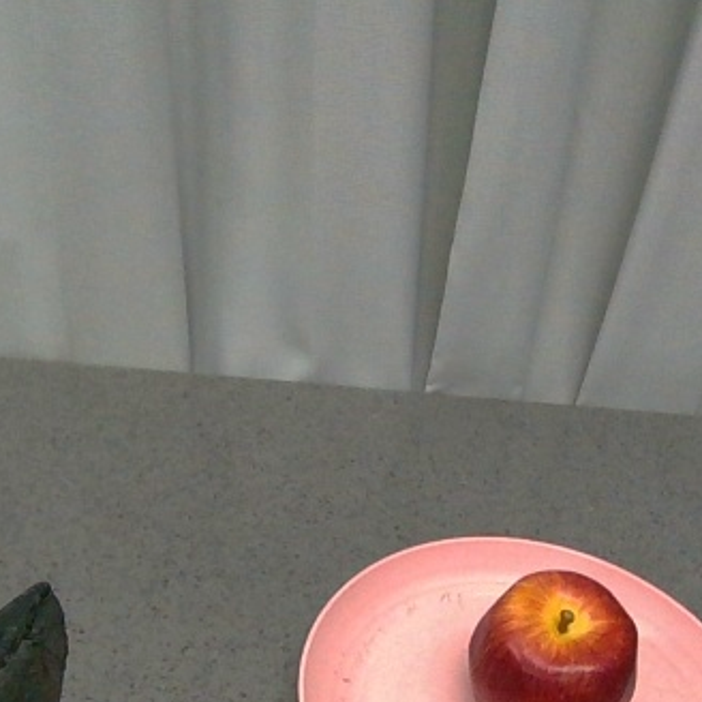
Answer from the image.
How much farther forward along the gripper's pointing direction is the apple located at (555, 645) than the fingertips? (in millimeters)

210 millimeters

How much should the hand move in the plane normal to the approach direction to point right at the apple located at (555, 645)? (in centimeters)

right: 9.1 centimeters, then down: 19.8 centimeters

